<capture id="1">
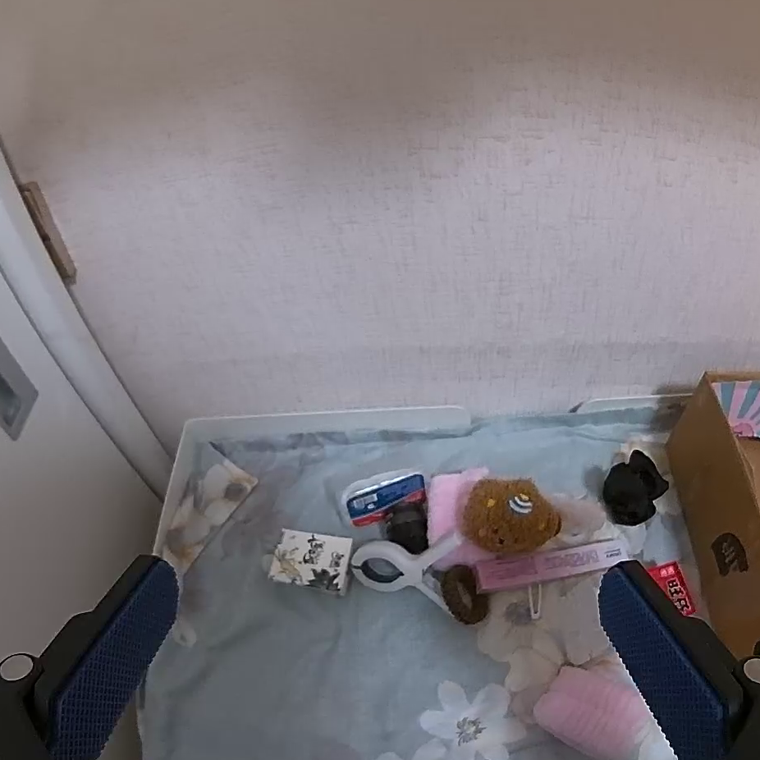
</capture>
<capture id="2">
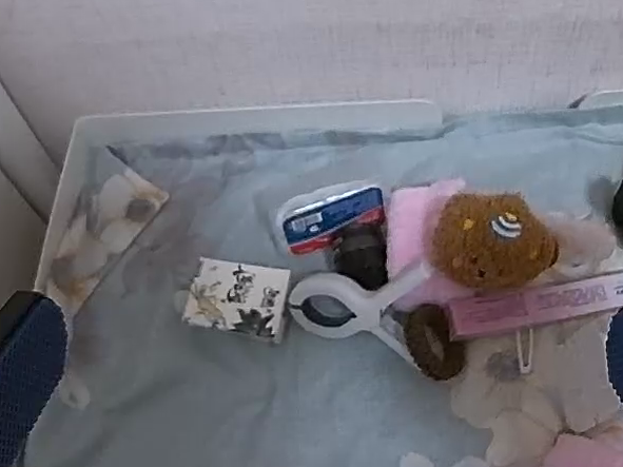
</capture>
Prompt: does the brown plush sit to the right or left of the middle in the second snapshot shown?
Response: right

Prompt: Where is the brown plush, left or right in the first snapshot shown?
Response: right

